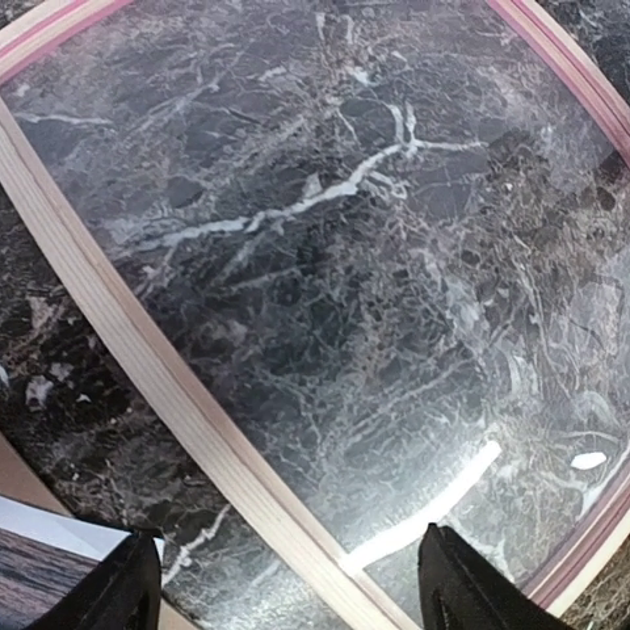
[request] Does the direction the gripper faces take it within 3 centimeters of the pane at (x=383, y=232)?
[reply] No.
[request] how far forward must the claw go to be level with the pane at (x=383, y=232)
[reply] Around 13.9 centimeters.
